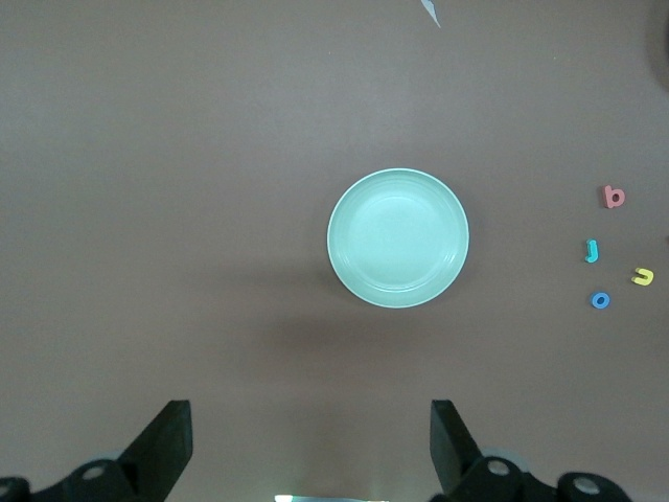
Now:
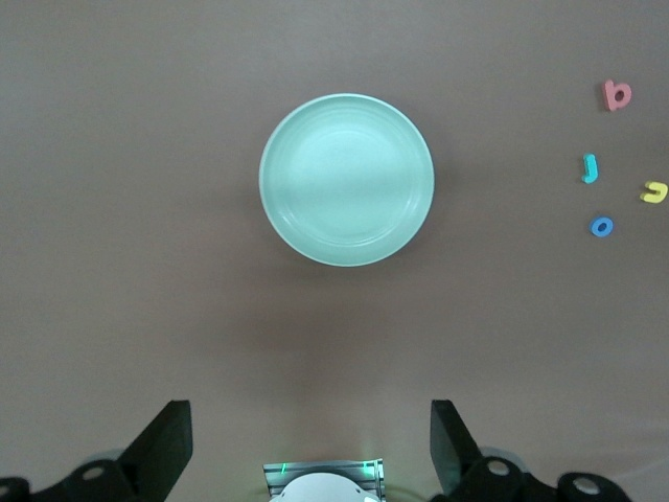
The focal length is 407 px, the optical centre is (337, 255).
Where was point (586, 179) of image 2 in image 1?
[589, 259]
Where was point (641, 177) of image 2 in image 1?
[632, 263]
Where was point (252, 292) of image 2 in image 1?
[300, 321]
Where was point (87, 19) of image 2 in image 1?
[216, 89]
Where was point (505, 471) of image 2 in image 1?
on the gripper
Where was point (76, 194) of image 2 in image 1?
[170, 218]
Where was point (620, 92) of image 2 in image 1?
[616, 195]
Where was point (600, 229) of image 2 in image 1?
[599, 302]
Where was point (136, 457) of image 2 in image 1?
on the gripper
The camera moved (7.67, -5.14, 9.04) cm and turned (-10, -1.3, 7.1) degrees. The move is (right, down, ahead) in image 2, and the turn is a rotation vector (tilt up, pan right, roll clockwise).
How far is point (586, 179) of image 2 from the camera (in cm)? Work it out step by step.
In image 1: (589, 259)
Lens distortion: small
With the camera's turn undone = (589, 259) rotated by (10, 1.3, -7.1) degrees = (601, 154)
Disparity in y = 154 - 179 = -25 px
Pixels from centre = 154 - 255 = -101 px
Depth = (focal length * move down - pixels from centre * move ahead) / disparity = (407 * (-5.14) - (-101) * 9.04) / (-25) = (-2091.98 - (-913.04)) / (-25) = -1178.94 / (-25) = 47.2 cm
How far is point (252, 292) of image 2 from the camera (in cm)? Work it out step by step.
In image 1: (300, 321)
Lens distortion: small
With the camera's turn undone = (300, 321) rotated by (10, 1.3, -7.1) degrees = (314, 253)
Disparity in x = 314 - 252 = 62 px
Pixels from centre = 314 - 337 = -23 px
Depth = (focal length * move right - pixels from centre * move ahead) / disparity = (407 * 7.67 - (-23) * 9.04) / 62 = (3121.69 - (-207.92)) / 62 = 3329.61 / 62 = 53.7 cm
